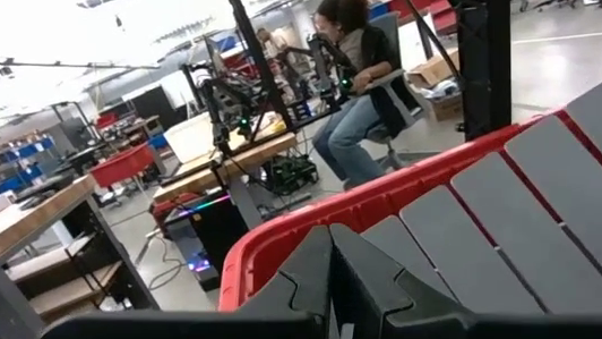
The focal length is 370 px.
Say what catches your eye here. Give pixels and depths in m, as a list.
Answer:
- seated person [358, 78]: 2.330 m

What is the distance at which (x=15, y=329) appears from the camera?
0.946 metres

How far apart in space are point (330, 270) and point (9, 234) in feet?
4.172

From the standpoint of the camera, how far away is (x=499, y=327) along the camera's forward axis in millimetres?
34

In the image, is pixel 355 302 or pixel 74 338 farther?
pixel 355 302

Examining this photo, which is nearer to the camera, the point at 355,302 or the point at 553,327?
the point at 553,327

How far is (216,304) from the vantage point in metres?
2.182

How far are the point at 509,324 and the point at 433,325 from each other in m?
0.011

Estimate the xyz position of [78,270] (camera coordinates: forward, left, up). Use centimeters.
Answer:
(137.4, 85.0, -38.5)

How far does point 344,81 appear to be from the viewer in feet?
8.064

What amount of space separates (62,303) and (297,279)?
1.566m

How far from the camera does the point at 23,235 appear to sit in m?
1.065

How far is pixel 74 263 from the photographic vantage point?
1362 mm

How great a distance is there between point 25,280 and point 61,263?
13.3 cm

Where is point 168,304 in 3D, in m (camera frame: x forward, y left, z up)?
(2.378, 0.877, -0.887)

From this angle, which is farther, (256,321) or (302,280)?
(302,280)

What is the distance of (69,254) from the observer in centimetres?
136.1

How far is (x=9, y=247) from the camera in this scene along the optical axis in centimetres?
100.4
